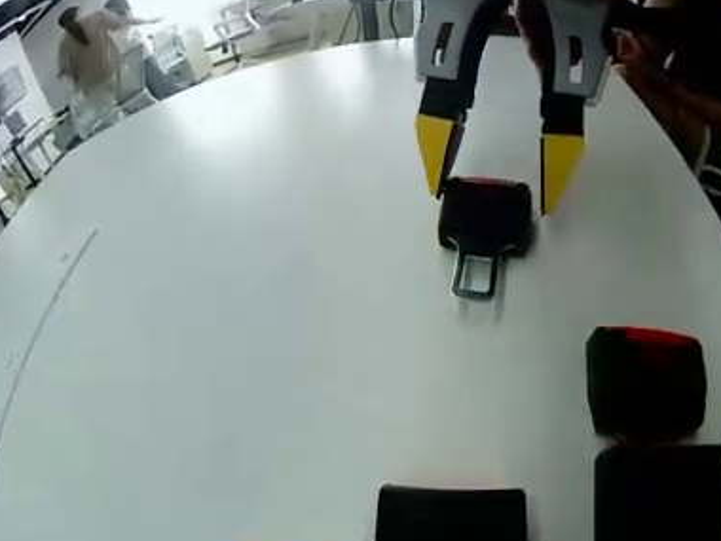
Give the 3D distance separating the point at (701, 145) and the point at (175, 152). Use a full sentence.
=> Measured in 3D, the distance from the point at (701, 145) to the point at (175, 152) is 81.6cm.
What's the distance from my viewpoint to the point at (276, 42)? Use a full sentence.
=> From the lens, the point at (276, 42) is about 333.2cm away.
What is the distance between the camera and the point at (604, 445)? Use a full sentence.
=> The point at (604, 445) appears at a camera distance of 12.7cm.
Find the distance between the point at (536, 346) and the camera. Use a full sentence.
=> The point at (536, 346) is at a depth of 16.4cm.
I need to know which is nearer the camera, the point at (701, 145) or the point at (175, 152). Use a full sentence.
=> From the camera's viewpoint, the closer of the point at (701, 145) and the point at (175, 152) is the point at (175, 152).
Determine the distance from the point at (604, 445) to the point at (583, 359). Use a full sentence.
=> The 3D distance between the point at (604, 445) and the point at (583, 359) comes to 4.1cm.
